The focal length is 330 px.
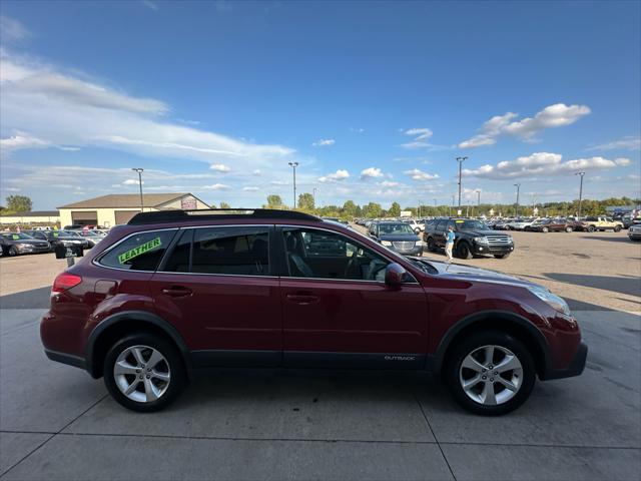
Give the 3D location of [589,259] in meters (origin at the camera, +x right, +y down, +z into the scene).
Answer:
(11.78, 0.81, 14.58)

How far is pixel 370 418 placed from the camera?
116 inches

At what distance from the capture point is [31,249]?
821 inches

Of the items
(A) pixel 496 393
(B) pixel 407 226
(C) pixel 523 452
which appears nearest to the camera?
(C) pixel 523 452

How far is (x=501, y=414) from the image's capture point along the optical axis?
2986mm

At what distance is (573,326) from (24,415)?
5073 mm

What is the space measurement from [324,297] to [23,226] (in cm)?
10188

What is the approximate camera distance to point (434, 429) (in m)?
2.79

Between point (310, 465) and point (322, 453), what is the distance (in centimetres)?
15

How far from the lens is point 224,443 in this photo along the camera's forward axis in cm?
263

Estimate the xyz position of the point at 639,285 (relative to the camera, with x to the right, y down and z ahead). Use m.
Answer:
(8.30, 1.16, 8.66)

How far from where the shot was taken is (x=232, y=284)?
296 cm

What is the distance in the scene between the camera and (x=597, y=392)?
3387 mm

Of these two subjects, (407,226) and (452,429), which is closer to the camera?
(452,429)

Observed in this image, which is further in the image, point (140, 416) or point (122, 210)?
point (122, 210)

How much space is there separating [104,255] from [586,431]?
4.55m

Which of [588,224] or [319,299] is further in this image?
[588,224]

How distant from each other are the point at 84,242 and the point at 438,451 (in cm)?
2436

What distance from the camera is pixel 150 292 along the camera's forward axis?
9.75ft

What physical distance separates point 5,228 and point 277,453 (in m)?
101

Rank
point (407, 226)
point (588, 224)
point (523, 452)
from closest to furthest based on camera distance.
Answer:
point (523, 452) < point (407, 226) < point (588, 224)

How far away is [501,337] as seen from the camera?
293cm

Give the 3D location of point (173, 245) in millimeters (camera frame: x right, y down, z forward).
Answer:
(-1368, 42, 3104)
